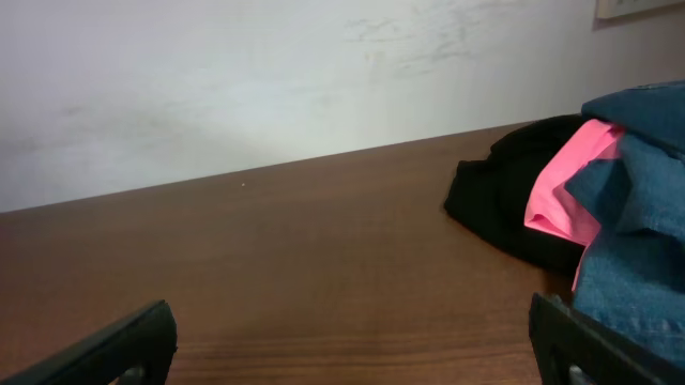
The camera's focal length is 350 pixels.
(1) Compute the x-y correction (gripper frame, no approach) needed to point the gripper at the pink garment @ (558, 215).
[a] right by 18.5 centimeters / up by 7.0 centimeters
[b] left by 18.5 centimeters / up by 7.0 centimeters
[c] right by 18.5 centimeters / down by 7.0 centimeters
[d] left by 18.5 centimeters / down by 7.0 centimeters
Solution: [c]
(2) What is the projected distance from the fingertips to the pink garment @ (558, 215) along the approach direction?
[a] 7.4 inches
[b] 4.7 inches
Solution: [a]
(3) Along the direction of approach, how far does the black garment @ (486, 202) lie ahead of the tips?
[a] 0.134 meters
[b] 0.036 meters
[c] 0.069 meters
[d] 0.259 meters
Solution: [d]
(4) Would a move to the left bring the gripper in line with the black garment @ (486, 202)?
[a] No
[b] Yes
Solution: [a]
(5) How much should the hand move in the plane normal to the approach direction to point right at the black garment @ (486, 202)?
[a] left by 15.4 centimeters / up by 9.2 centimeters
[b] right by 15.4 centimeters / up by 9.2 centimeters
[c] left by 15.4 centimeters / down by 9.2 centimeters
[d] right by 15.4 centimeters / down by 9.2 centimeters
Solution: [d]
